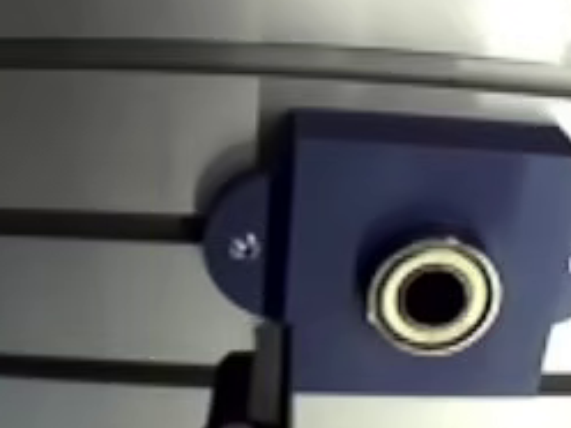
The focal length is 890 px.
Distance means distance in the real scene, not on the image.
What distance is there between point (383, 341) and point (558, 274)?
0.05 metres

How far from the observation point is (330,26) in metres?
0.23

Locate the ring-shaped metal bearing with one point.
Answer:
[434, 293]

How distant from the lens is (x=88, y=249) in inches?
9.91

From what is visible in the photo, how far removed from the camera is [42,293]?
0.26 metres

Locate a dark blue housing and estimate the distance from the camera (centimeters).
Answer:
[429, 182], 21.8 centimeters

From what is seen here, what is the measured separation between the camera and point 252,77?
232 millimetres

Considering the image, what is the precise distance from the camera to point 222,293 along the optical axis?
247 mm

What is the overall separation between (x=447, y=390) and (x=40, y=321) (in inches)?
4.84

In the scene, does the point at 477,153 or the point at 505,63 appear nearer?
the point at 477,153

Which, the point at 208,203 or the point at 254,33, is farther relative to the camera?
the point at 208,203

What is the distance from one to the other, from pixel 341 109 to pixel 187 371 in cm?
9.8

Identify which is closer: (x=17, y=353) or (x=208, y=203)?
(x=208, y=203)

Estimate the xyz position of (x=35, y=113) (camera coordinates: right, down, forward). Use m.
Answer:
(-0.068, -0.028, 0.234)

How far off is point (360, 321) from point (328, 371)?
1.8 centimetres

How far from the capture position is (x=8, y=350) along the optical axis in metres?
0.27

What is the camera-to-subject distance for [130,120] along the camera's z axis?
236 millimetres

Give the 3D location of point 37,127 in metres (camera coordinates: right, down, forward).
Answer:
(-0.068, -0.024, 0.235)

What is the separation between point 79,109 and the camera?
0.768 feet
